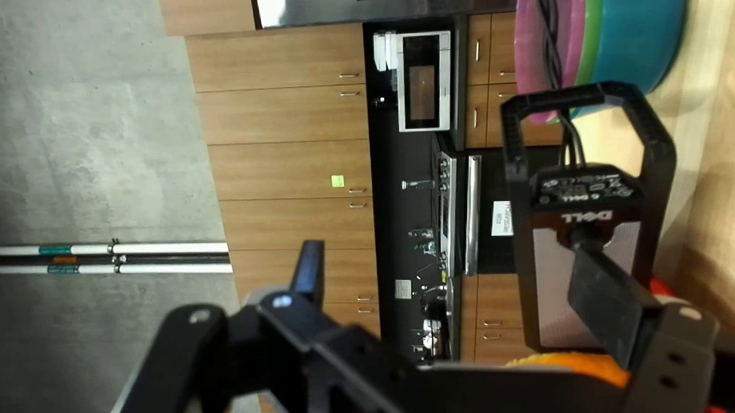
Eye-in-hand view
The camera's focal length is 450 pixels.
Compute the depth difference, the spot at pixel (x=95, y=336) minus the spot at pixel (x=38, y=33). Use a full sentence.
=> Measured from the camera, the spot at pixel (x=95, y=336) sits behind the spot at pixel (x=38, y=33) by 0.78m.
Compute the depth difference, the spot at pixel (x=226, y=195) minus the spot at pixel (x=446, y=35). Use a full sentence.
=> Measured from the camera, the spot at pixel (x=226, y=195) sits behind the spot at pixel (x=446, y=35) by 0.58m.
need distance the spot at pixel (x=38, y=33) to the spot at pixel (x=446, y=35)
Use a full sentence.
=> As the crow flies, the spot at pixel (x=38, y=33) to the spot at pixel (x=446, y=35) is 2.44m.
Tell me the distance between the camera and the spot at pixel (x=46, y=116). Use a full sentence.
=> The camera is separated from the spot at pixel (x=46, y=116) by 2.87m.
